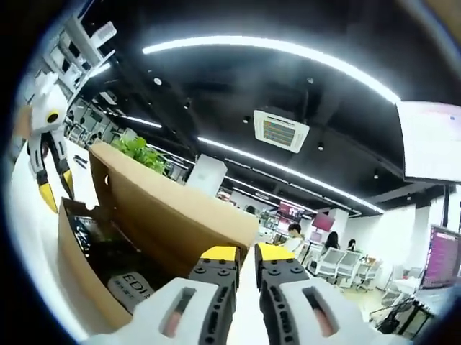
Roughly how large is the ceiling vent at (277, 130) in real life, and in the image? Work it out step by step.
Actual size: about 97.1 cm
Opposite edges: (253, 122), (304, 140)
Size in pixels = sqrt((304 - 253)^2 + (140 - 122)^2) = 54 px
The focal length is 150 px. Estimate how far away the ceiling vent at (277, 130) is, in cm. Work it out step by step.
Distance = focal length * actual size / size in pixels = 150 * 97.1 / 54 = 269.7 cm
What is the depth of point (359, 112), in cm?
157.0
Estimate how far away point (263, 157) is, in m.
4.066
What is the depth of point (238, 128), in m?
3.288
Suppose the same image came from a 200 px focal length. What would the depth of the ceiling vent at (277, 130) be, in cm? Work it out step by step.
Distance = focal length * actual size / size in pixels = 200 * 97.1 / 54 = 359.6 cm
